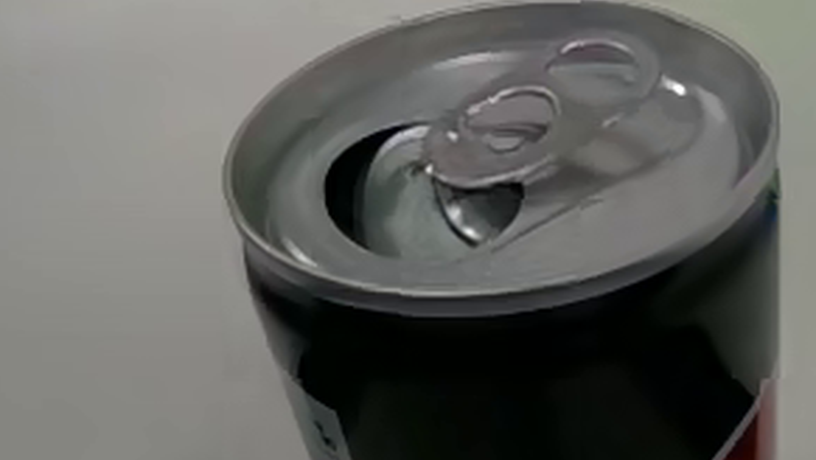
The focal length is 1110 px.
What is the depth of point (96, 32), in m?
0.397
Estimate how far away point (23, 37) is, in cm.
40.3
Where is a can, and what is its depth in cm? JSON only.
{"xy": [528, 340], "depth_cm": 9.0}
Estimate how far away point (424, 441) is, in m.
0.096
